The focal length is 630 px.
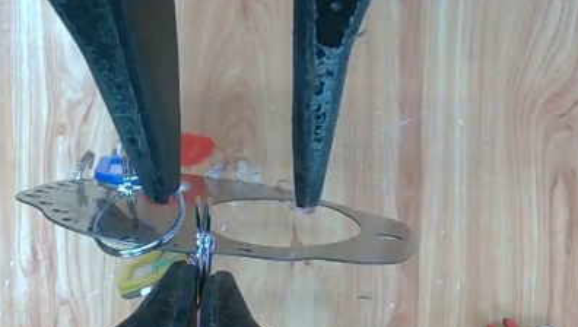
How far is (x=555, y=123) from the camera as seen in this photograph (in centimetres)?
37.8

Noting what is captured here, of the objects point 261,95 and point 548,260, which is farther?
point 548,260

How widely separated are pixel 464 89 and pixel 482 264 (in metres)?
0.101

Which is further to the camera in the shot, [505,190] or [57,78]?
[505,190]

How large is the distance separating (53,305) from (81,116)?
10.3 cm

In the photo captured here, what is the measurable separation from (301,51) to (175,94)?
3.7 centimetres

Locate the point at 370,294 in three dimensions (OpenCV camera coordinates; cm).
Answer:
(4.5, 7.5, 35.8)

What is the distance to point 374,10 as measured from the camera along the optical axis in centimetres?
35.5

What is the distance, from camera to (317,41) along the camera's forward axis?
0.315 feet

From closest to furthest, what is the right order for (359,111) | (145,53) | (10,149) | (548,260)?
(145,53) → (10,149) → (359,111) → (548,260)

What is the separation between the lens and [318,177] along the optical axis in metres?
0.119

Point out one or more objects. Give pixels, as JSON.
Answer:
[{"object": "keys", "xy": [139, 276]}, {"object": "keyring", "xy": [343, 238]}]

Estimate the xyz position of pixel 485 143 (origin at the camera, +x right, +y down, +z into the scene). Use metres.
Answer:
(0.110, -0.011, 0.370)

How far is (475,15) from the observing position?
367 mm

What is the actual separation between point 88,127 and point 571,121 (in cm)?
27.4

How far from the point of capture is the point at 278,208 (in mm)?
344

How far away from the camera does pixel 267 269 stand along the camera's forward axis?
0.346 m

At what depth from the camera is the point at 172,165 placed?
0.122 metres
